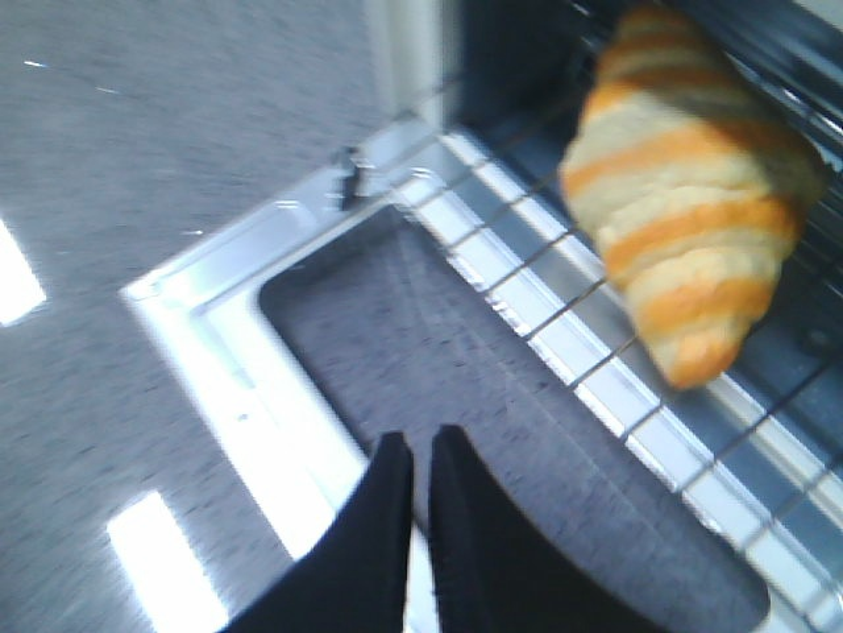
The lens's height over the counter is 28 cm.
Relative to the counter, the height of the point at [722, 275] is 11 cm.
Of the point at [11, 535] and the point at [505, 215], the point at [11, 535] is lower.
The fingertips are 16 cm off the counter.
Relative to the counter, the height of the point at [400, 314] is 0 cm.
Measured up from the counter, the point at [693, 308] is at 10 cm.
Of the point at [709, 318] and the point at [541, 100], the point at [541, 100] is lower.
